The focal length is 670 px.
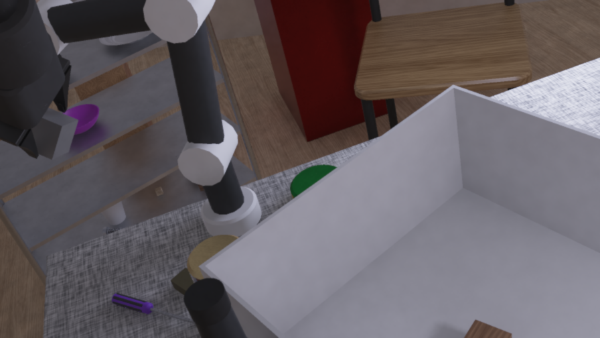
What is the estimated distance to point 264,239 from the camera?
0.729 meters

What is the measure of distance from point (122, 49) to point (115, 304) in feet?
2.958

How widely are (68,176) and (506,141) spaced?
4.609ft

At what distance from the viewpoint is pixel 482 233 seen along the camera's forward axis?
0.869 meters

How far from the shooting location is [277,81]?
2.628m

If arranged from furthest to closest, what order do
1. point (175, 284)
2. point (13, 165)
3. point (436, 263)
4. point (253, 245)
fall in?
point (13, 165) > point (175, 284) > point (436, 263) > point (253, 245)

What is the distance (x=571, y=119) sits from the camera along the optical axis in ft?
3.342

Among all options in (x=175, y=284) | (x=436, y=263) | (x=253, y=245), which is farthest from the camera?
(x=175, y=284)

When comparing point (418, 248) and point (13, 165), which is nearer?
point (418, 248)

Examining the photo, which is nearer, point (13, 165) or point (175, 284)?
point (175, 284)

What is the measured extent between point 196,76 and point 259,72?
2.086 m

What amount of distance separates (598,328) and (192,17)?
563 millimetres

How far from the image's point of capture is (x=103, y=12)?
32.34 inches

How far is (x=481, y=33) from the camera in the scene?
1.799 metres

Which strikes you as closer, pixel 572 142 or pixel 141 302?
pixel 572 142

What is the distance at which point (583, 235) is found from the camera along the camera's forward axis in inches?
31.78

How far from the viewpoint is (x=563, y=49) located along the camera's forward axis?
98.57 inches

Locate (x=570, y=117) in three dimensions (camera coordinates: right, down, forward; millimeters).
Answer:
(415, -80, 1023)

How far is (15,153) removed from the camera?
5.597 ft

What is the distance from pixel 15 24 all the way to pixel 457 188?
65.3cm

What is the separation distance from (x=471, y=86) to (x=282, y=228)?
3.373 ft

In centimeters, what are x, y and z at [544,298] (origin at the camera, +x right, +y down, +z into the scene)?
(28.2, 14.9, 76.8)

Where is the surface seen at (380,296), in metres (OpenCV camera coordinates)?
(0.099, 0.157, 0.824)
